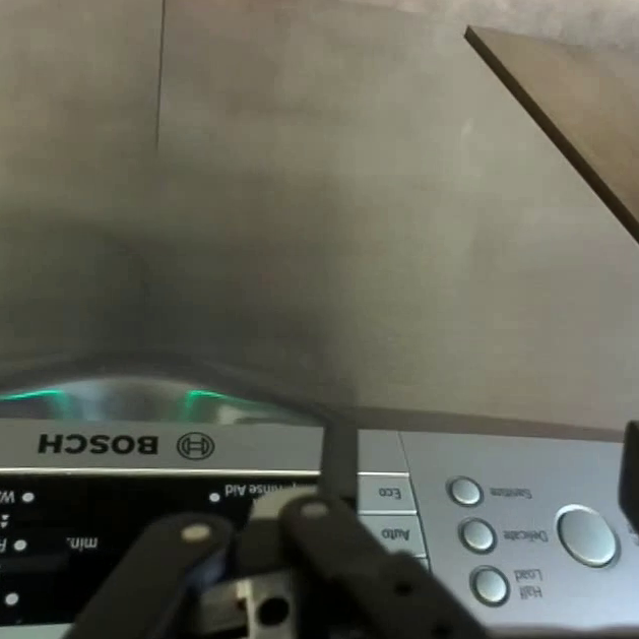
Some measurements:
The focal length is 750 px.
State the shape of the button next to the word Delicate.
Round
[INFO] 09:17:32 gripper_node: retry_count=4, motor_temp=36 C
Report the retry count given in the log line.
The retry count is 4.
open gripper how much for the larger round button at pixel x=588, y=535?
Roughly 2.3 cm.
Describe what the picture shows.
A dark gripper is in front of an upside-down view of a silver Bosch appliance control panel, with a plain greyish-brown surface beyond it and a brown flat panel at the upper right.
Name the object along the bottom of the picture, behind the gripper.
It is the control panel of a Bosch appliance, with a dark display and silver buttons.
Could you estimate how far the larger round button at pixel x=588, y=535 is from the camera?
25.0 cm, roughly.
